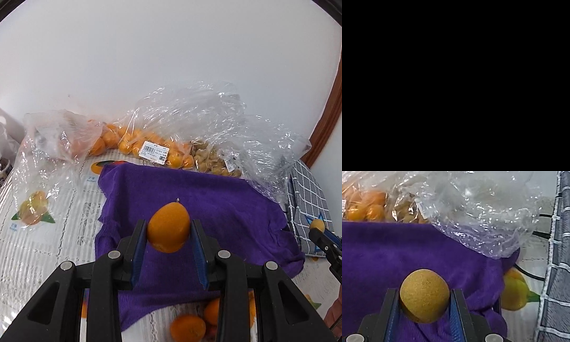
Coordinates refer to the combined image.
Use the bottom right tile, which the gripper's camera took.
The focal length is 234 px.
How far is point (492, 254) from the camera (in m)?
0.262
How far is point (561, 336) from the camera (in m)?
0.182
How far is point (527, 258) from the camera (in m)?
0.301
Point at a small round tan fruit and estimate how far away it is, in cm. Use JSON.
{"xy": [424, 294], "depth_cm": 10.9}
